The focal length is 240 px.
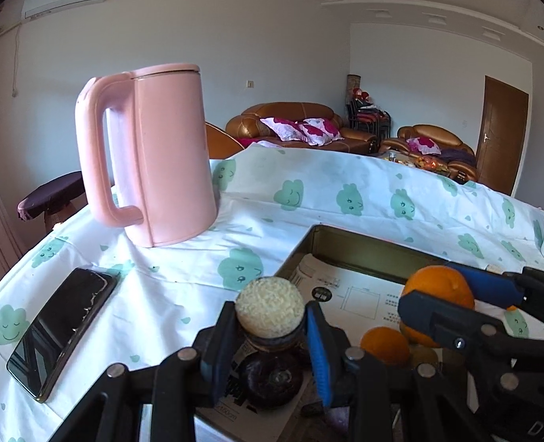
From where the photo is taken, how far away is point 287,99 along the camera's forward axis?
3.088 meters

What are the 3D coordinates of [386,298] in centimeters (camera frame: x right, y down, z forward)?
(10.8, 7.1, 20.2)

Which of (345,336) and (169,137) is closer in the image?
(345,336)

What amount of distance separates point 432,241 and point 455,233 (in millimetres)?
80

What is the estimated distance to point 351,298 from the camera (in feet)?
0.673

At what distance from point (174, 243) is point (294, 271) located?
0.155 meters

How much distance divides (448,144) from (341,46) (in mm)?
2566

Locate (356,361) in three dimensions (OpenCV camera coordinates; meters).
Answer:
(0.029, 0.047, 0.068)

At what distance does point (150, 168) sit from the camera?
23.8 centimetres

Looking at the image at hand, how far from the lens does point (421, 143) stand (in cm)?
294.9

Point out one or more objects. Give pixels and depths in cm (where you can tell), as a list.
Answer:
- dark purple fruit [272,378]: 11.6 cm
- tall pink kettle [151,154]: 23.3 cm
- black phone [64,325]
- metal tray [362,242]: 22.1 cm

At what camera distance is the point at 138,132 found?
216 millimetres

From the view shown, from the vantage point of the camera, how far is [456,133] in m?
3.039

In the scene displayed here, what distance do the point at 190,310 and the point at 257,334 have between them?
0.369 ft

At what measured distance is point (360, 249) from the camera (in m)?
0.227

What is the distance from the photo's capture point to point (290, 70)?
2.954m

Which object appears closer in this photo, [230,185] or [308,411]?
[308,411]

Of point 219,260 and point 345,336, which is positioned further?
point 219,260
